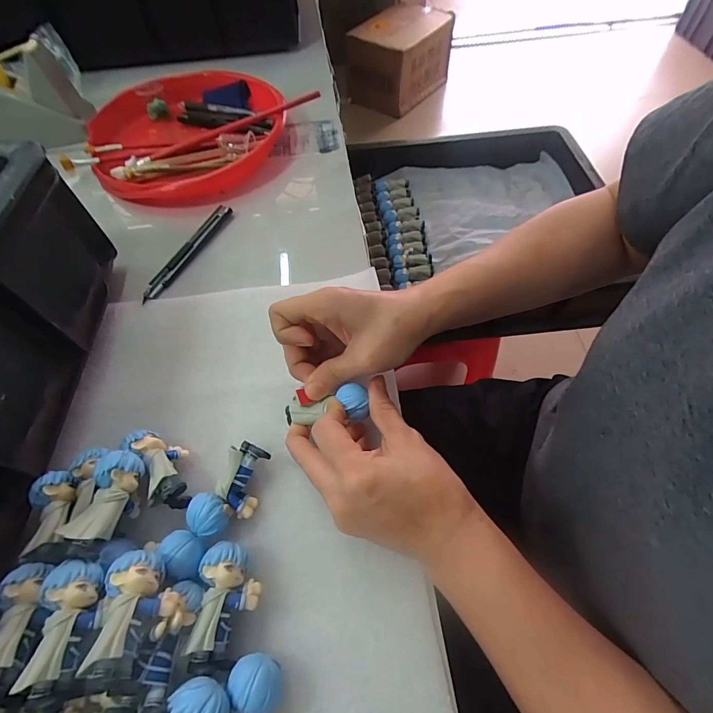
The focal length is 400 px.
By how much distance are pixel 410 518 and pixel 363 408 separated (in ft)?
0.25

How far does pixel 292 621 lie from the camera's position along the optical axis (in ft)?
0.77

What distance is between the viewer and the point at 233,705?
0.20m

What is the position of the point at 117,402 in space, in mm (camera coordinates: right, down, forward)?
(-191, 37, 318)

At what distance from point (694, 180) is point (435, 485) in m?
0.23

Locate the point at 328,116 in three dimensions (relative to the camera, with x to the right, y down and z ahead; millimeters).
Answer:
(-37, -323, 534)

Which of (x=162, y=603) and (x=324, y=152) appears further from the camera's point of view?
(x=324, y=152)

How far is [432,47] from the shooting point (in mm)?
1984

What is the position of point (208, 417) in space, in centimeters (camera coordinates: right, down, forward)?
(-11.6, 4.8, 30.9)

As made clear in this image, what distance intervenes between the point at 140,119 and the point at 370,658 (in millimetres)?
647

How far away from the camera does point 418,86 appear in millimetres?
2093

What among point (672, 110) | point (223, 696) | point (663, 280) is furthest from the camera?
point (672, 110)

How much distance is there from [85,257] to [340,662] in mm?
378

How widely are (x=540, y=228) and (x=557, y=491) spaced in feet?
0.65

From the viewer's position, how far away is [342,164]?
0.49 metres

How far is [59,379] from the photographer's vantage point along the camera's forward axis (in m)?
0.31

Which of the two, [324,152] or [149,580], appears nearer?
[149,580]

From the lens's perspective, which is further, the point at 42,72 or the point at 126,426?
the point at 42,72

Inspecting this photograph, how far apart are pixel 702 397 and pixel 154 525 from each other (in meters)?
0.32

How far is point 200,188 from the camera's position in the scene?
45.8 centimetres

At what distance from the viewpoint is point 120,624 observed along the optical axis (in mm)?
192

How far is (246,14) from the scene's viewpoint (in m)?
0.61

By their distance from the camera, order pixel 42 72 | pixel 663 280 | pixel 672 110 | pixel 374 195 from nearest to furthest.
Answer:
1. pixel 663 280
2. pixel 672 110
3. pixel 42 72
4. pixel 374 195
